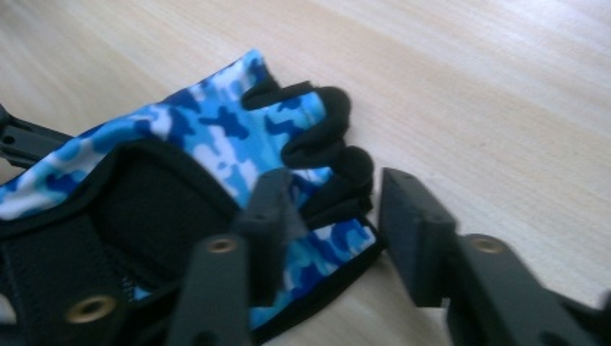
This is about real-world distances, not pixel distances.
[INFO] the spot at pixel (229, 156) to the spot at pixel (384, 124) straight line: 64 mm
[INFO] depth of the spot at pixel (293, 231): 85 mm
[INFO] the spot at pixel (254, 26) camera distance: 156 mm
[INFO] the spot at pixel (248, 35) camera distance: 155 mm
[INFO] line length the spot at pixel (293, 231) to the spot at pixel (254, 26): 116 mm
[INFO] the spot at pixel (320, 49) camera depth: 144 mm
[INFO] viewer distance to the spot at pixel (384, 124): 125 mm
[INFO] the spot at pixel (229, 156) observed depth: 92 mm
